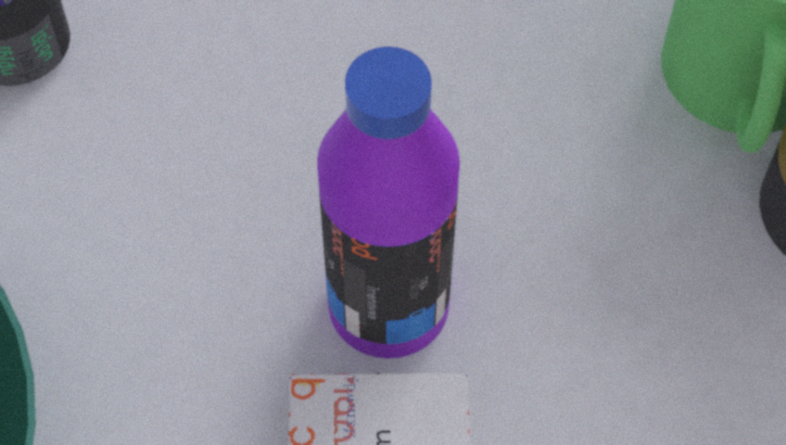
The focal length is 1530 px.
what is distance of the bottle @ (388,208) to the camera
55.1 centimeters
Need depth of the mug @ (729,65) from the camera.
67.6 centimeters
So how far away from us is the spot at (76,146) in this picture?
71.2 centimeters
From the camera, how far is the spot at (687,165)?
70.8 centimeters
What is the distance between the camera and the spot at (358,285)?
60.5 centimeters
